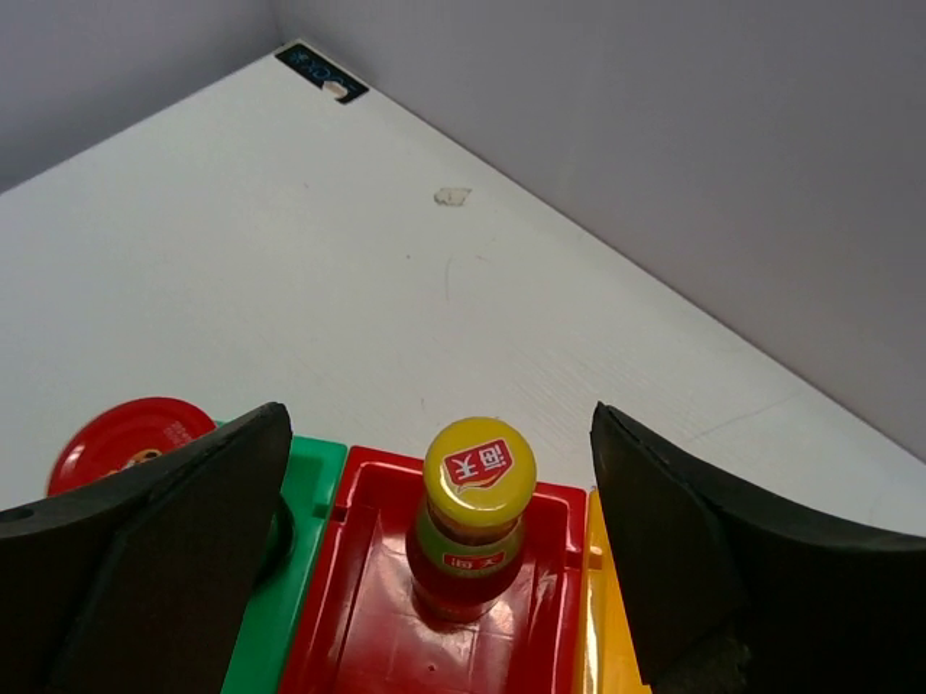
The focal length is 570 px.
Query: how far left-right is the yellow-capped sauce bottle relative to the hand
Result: Right 0.7 cm.
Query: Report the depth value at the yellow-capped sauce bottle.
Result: Approximately 17.9 cm.
